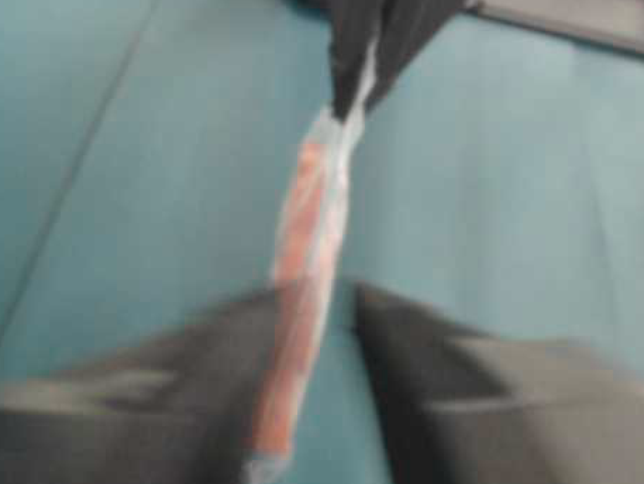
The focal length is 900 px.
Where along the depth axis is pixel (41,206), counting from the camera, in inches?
About 19.0 inches.
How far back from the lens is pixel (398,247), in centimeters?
50.2 centimeters or so.
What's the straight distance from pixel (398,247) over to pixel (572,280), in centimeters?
~10.4 centimeters
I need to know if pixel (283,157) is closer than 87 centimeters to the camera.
Yes.
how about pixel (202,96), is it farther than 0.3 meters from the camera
Yes.
